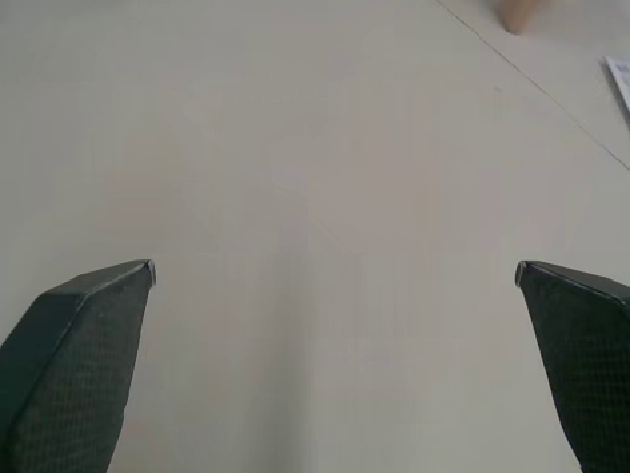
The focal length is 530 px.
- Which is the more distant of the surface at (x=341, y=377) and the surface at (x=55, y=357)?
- the surface at (x=341, y=377)
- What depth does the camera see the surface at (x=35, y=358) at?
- 6.2 cm
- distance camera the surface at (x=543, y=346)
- 9.4 cm
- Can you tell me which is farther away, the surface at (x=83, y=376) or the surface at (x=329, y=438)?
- the surface at (x=329, y=438)
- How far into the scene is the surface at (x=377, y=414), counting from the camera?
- 19.8 cm
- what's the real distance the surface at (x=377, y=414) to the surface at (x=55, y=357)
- 15.5 cm
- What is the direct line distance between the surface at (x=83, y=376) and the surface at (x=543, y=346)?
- 7.5 cm
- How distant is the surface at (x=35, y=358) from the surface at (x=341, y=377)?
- 15.5 cm
